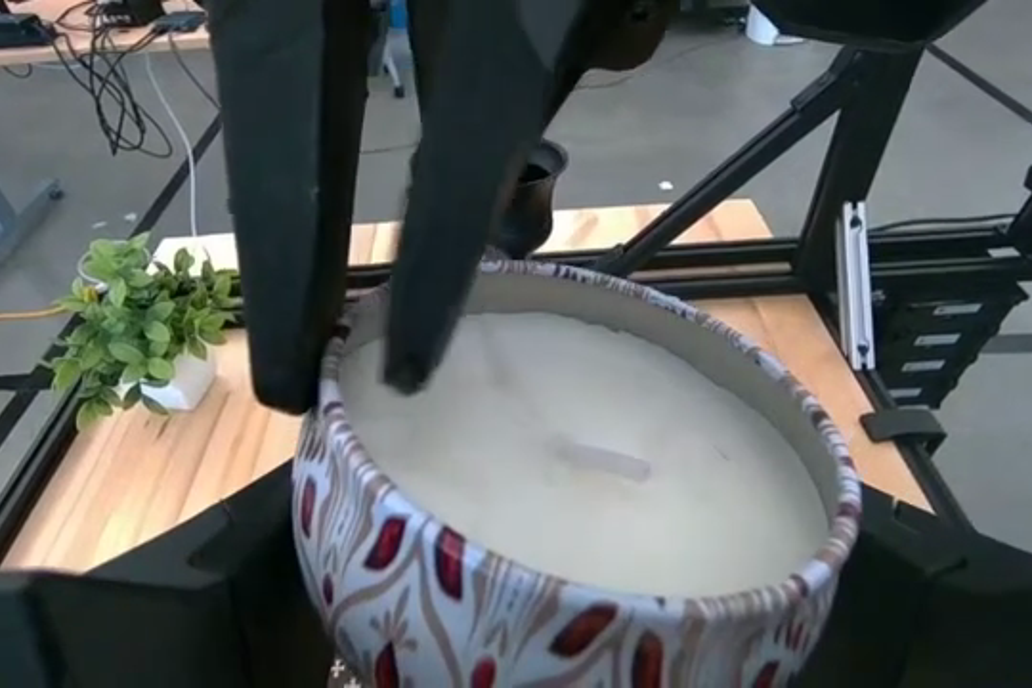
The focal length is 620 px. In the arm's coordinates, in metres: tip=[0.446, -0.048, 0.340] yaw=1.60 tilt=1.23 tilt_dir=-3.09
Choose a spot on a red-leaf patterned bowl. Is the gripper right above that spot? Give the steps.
Red-leaf patterned bowl: at (578, 459)
Going straight down, the gripper lands at: (543, 457)
Error right in the picture ≈ 0.004 m
Error up in the picture ≈ -0.015 m
Picture right, in the arm's axes = (cos(yaw), sin(yaw)) = (cos(1.60), sin(1.60)) = (-0.029, 1.000)
Picture up, in the arm's axes = (-sin(yaw), cos(yaw)) = (-1.000, -0.029)
Move = error right · picture right + error up · picture up = 0.004 · (-0.029, 1.000) + (-0.015) · (-1.000, -0.029) = (0.015, 0.004) m
New position = tip + move = (0.446, -0.048) + (0.015, 0.004) = (0.461, -0.044) m
Length of the move = √(0.015² + 0.004²) = 0.016 m
Lined up (within 0.02 m)? 0.016 < 0.02, so yes
